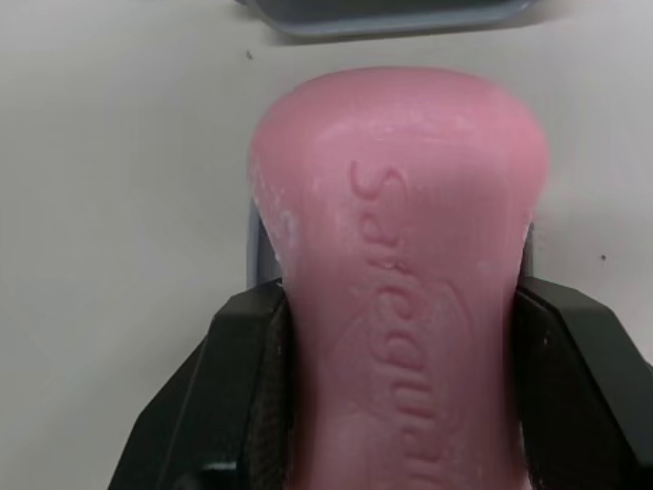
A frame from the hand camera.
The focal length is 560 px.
> Tell me how far into the scene point <398, 350> sits, measured from the camera. Report lengths in inches. Roughly is fine. Number only.
3
> Which is closer to where the photo was taken from, point <351, 39> or point <271, 172>?
point <271, 172>
> How far does the camera sit from point <352, 434> in inches? Roughly is fine. Number only.
3
> which is nearer, point <603, 6> or point <345, 456>
point <345, 456>
